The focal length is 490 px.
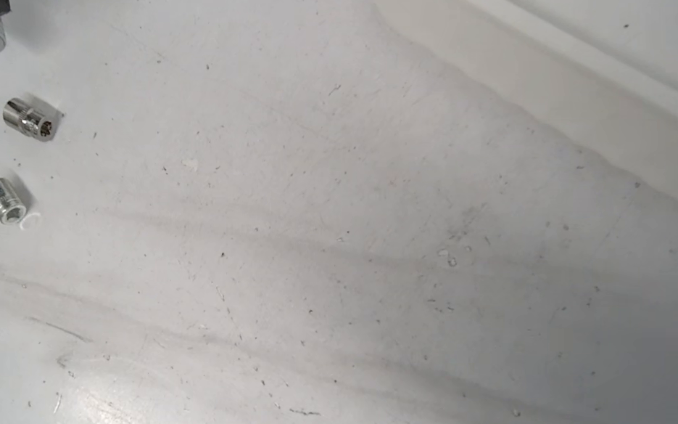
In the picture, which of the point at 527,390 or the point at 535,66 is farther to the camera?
the point at 527,390

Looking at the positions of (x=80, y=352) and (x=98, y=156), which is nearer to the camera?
(x=80, y=352)

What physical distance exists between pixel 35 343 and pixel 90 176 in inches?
3.51

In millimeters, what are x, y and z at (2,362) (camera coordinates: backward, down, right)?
(-221, 74, -180)

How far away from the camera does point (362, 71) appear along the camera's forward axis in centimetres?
25.3

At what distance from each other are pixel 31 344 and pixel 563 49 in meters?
0.255

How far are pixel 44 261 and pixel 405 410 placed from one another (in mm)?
194

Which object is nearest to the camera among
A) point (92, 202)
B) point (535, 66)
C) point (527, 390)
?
point (535, 66)

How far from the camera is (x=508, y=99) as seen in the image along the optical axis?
0.239 meters

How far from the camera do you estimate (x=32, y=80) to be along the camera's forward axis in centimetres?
25.8

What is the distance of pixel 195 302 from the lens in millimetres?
228

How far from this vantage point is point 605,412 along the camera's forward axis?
0.217m

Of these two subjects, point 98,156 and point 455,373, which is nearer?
point 455,373

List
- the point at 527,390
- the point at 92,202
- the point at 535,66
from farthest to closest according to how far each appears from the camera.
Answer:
the point at 92,202, the point at 527,390, the point at 535,66

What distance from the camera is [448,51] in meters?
0.232

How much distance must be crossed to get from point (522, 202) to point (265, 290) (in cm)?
11.5

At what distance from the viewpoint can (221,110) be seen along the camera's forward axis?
25.1 cm

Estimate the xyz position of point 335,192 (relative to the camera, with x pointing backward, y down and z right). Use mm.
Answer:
(-239, -8, -4)

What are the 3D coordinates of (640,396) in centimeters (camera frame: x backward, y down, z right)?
(-21.9, 6.8, 11.2)

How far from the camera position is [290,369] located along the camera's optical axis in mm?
221

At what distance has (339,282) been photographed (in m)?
0.230

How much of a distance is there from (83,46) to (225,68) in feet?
0.285

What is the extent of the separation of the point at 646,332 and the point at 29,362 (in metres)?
0.279
